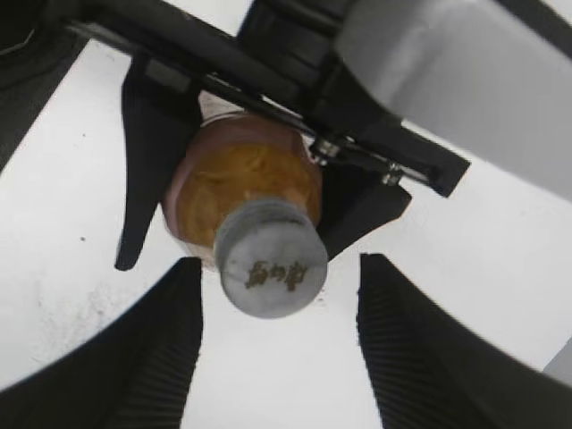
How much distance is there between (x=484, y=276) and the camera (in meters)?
0.417

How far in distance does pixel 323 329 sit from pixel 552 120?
0.340 meters

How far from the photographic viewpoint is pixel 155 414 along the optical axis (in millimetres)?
79

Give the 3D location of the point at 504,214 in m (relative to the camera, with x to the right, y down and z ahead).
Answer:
(0.196, 0.015, 0.399)

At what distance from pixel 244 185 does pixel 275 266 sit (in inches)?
1.50

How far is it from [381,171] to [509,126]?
82mm

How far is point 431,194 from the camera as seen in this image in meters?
0.376

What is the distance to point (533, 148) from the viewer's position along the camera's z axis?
8.4 centimetres

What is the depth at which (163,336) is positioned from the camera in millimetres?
84

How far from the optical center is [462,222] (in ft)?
1.285

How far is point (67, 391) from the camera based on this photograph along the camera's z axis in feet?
0.209

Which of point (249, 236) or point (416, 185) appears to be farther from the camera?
point (416, 185)

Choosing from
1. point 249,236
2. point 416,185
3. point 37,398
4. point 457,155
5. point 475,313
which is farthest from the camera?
point 475,313

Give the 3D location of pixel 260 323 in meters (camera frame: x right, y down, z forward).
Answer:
(-0.024, 0.107, 0.376)

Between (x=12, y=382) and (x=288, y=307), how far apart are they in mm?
325

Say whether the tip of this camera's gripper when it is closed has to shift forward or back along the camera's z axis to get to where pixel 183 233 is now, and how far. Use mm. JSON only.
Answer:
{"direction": "forward", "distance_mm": 30}

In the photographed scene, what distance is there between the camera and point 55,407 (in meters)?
0.060

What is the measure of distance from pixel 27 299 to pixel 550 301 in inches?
18.62

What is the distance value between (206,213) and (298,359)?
0.957ft

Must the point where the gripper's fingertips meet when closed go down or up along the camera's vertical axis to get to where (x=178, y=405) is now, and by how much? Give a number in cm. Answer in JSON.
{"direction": "down", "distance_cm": 1.9}

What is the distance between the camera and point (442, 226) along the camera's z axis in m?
0.389

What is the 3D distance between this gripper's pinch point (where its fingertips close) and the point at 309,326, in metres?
0.283

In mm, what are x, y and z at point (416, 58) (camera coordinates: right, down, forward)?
(21, -22, 70)

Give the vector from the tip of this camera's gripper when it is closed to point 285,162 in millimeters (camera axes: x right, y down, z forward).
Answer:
(0, -38, 28)

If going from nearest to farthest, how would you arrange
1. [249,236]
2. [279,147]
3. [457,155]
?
[249,236] → [279,147] → [457,155]

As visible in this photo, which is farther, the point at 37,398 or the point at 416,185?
the point at 416,185

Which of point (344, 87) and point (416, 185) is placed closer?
point (344, 87)
